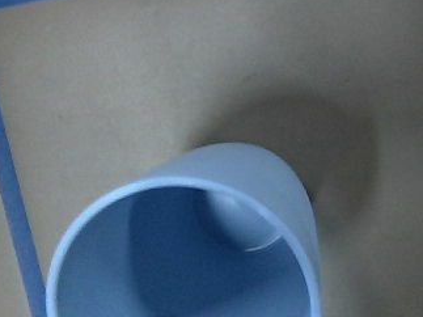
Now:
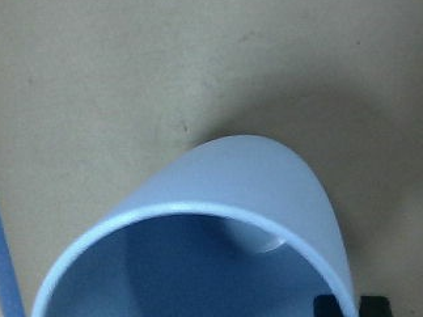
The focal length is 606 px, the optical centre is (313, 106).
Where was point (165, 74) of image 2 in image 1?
[179, 110]
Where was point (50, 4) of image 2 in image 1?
[78, 51]
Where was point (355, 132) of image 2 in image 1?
[345, 160]
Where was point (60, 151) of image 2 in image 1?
[87, 179]
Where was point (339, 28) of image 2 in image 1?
[330, 69]
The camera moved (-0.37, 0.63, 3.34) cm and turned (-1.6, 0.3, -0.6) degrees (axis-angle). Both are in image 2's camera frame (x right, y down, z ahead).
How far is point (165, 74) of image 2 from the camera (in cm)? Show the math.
Match in image 1: (179, 110)
Lens distortion: small
Corrected for the turn = (179, 110) rotated by (1.6, -0.3, 0.6) degrees = (176, 92)
Disparity in y = 92 - 74 = 18 px
Pixels from centre = 92 - 106 = -14 px
Depth = (focal length · move down - pixels from centre · move ahead) / disparity = (606 · 0.63 - (-14) · 3.34) / 18 = (381.78 - (-46.76)) / 18 = 428.54 / 18 = 23.8 cm
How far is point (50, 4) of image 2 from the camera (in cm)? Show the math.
Match in image 1: (78, 51)
Lens distortion: small
Corrected for the turn = (78, 51) rotated by (1.6, -0.3, 0.6) degrees = (74, 31)
Disparity in y = 31 - 4 = 27 px
Pixels from centre = 31 - 106 = -75 px
Depth = (focal length · move down - pixels from centre · move ahead) / disparity = (606 · 0.63 - (-75) · 3.34) / 27 = (381.78 - (-250.5)) / 27 = 632.28 / 27 = 23.4 cm
